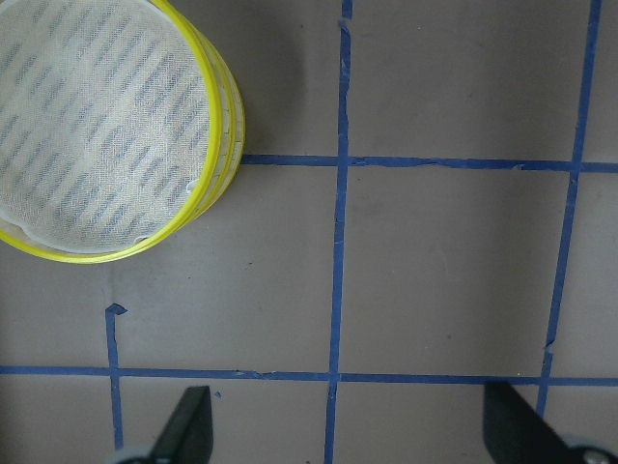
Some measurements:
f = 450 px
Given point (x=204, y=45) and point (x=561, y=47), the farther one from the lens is point (x=561, y=47).
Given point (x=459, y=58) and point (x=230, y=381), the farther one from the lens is point (x=230, y=381).
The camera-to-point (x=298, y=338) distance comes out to 49 centimetres.
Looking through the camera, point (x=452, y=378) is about 50 centimetres away.
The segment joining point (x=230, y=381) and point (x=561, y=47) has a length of 48 centimetres.
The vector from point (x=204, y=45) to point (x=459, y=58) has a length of 25 centimetres.
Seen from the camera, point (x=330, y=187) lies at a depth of 46 centimetres.
